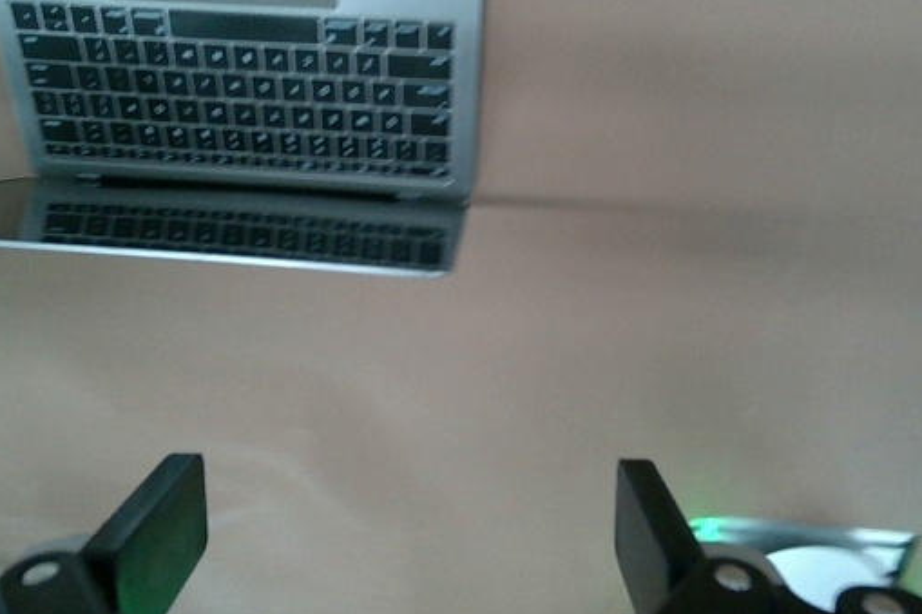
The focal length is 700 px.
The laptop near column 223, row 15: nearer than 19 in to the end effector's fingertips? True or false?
True.
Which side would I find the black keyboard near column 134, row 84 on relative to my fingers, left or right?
Left, I think.
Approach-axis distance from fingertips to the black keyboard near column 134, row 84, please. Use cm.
I'd say 29.4 cm.
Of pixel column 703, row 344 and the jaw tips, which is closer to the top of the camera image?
Pixel column 703, row 344 is closer to the top edge than the jaw tips.
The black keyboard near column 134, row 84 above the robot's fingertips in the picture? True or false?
True.
